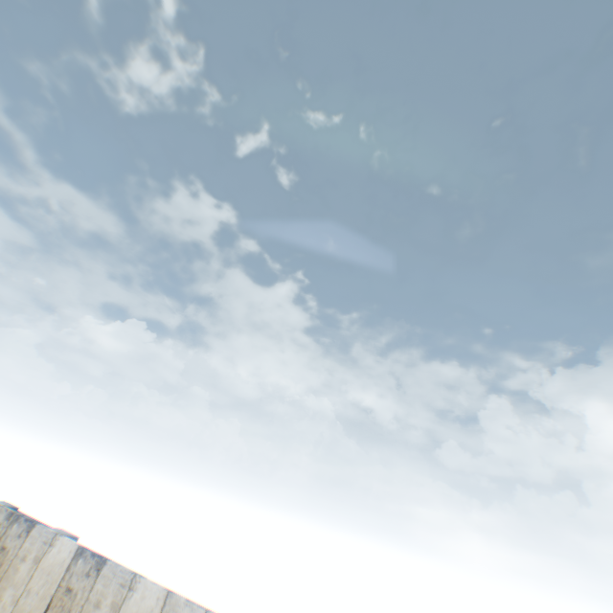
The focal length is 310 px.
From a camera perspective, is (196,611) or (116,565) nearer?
(196,611)

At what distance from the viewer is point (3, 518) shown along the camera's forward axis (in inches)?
422

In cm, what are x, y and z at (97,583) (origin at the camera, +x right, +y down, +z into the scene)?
(-560, 742, 820)

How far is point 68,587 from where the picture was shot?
27.6ft

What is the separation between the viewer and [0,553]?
988 centimetres

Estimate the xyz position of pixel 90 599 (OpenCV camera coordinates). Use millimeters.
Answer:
(-5654, 7660, 8023)

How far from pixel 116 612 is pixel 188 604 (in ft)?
6.89

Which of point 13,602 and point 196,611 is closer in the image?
point 196,611

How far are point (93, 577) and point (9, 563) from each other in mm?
3700

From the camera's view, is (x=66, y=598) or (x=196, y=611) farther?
(x=66, y=598)

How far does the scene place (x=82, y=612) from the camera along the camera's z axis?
789 cm

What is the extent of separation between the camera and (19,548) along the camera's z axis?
9.73 m

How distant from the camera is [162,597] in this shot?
7453 millimetres

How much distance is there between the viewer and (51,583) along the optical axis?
866 centimetres

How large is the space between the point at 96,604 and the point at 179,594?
97.1 inches

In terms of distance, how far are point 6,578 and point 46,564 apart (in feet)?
4.98

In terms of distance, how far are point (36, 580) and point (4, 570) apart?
1651mm

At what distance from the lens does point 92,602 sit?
7.95 metres

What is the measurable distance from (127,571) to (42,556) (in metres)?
3.49

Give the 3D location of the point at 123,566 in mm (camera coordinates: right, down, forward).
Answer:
(-4946, 7013, 8266)

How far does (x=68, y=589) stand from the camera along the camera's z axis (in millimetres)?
8383
